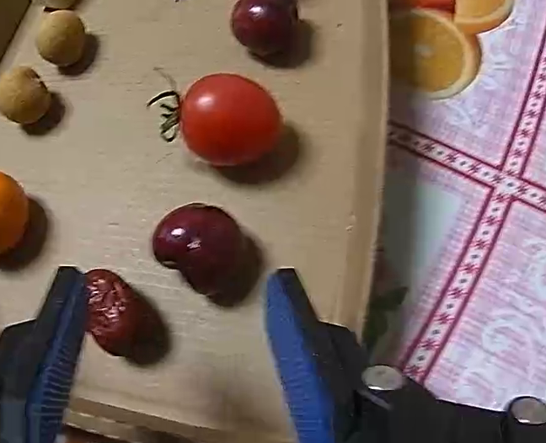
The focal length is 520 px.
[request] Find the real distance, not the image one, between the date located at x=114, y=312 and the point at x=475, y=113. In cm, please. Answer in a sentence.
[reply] I get 14.7 centimetres.
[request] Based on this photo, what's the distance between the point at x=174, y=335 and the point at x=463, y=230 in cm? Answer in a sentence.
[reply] I get 10.3 centimetres.
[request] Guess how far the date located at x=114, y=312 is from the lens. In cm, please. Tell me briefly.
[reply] Depth: 15.6 centimetres.
